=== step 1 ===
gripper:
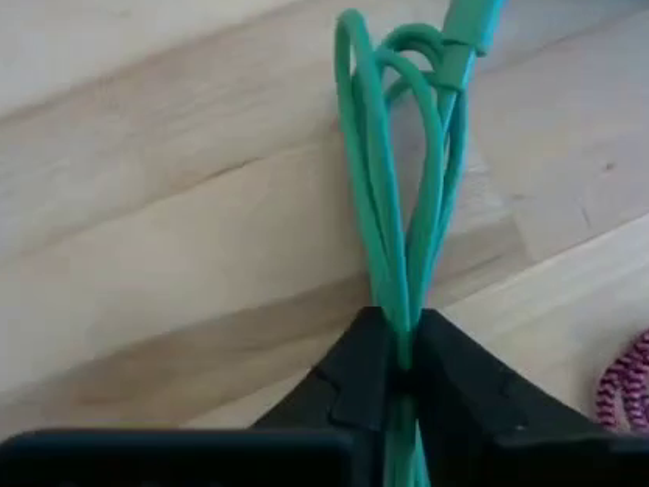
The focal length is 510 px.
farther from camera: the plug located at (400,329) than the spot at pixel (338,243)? No.
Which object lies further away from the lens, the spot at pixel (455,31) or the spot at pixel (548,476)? The spot at pixel (455,31).
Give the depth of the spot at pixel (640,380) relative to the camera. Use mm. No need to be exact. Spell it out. One hundred twenty-three millimetres.
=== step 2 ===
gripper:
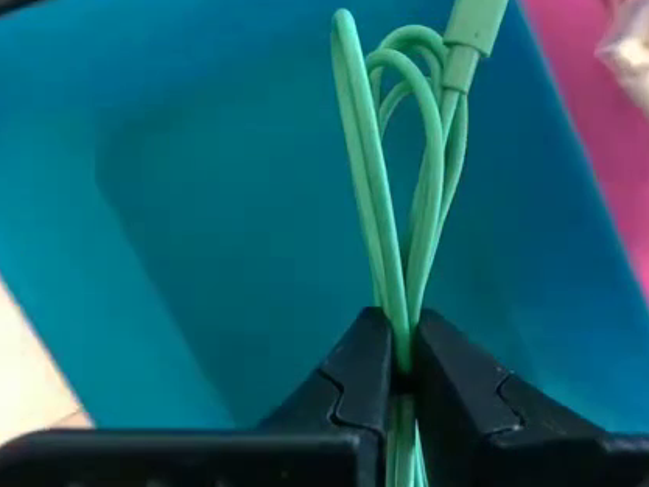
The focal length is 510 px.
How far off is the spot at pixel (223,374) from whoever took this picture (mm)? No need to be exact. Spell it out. One hundred seventy-four millimetres.
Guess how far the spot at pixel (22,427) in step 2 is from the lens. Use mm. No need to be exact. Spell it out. One hundred sixty-eight millimetres.
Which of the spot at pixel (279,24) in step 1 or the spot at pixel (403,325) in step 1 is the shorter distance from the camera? The spot at pixel (403,325) in step 1.
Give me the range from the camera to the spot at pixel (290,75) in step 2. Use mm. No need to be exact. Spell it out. One hundred seventy-one millimetres.
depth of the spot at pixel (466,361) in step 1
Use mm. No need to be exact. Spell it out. Seventy-seven millimetres.
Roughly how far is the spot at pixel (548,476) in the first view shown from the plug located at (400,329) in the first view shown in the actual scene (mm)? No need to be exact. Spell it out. Fifty-four millimetres.
